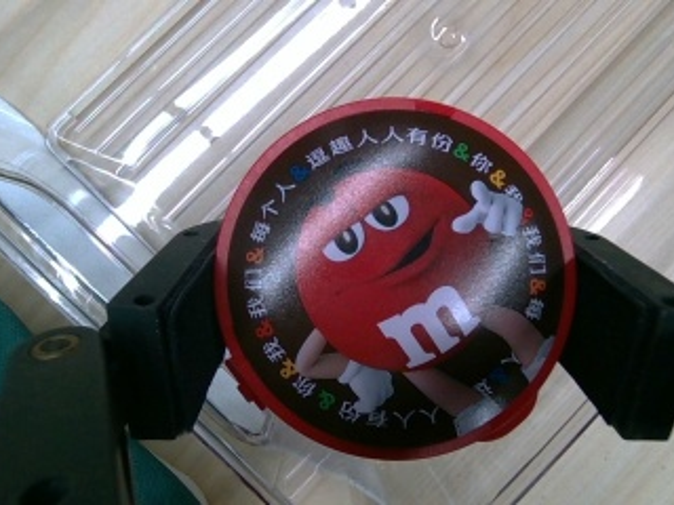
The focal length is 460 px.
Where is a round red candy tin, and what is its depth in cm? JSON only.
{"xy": [397, 276], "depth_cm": 8.2}
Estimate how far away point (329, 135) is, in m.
0.082
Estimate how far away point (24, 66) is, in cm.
15.8
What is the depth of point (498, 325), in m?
0.082
